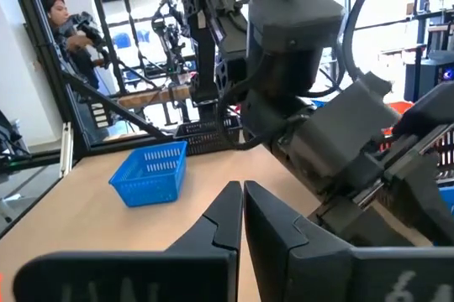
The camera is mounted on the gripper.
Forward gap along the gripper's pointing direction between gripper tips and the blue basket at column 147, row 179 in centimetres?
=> 30.4 cm
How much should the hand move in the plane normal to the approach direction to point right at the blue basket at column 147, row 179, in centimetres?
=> left 13.3 cm; down 14.4 cm
